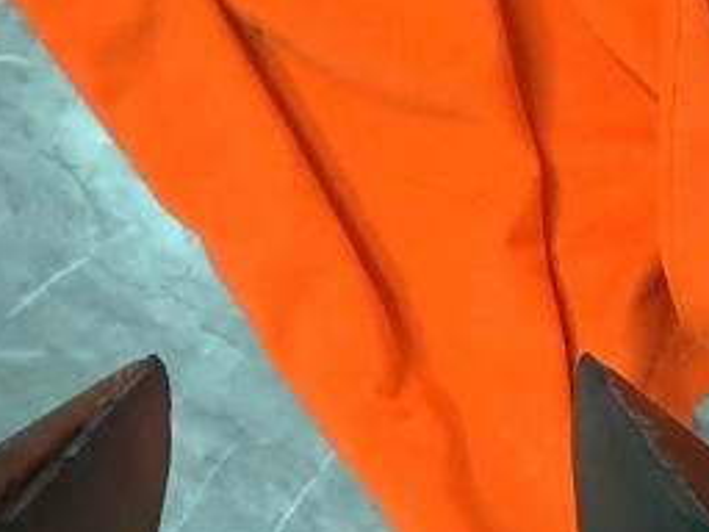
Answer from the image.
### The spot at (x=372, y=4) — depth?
about 25.9 cm

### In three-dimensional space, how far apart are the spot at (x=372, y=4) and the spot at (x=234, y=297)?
about 8.3 cm

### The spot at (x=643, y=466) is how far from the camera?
about 10.3 cm

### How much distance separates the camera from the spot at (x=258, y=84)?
about 27.0 cm

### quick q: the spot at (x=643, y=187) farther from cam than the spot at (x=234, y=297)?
no

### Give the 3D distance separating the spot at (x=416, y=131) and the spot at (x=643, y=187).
about 5.5 cm

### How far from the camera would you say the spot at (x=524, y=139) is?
about 24.8 cm

